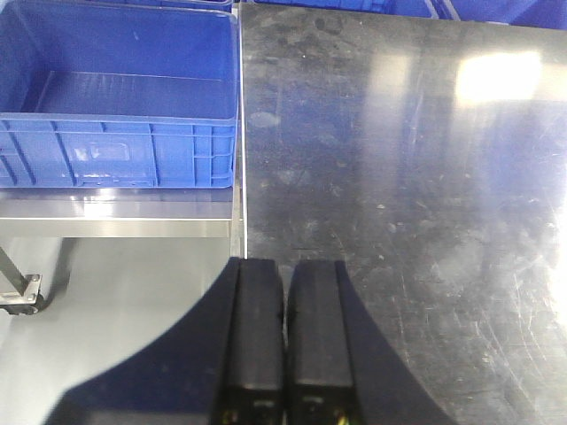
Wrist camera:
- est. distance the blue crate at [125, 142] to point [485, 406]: 0.556 meters
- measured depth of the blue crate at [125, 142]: 0.634 meters
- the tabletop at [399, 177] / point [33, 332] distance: 0.848 meters
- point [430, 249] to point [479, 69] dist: 0.231 meters
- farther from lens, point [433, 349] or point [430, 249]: Point [430, 249]
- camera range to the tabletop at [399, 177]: 0.308 meters
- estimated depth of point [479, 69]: 0.417 meters
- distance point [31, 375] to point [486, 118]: 0.885 meters
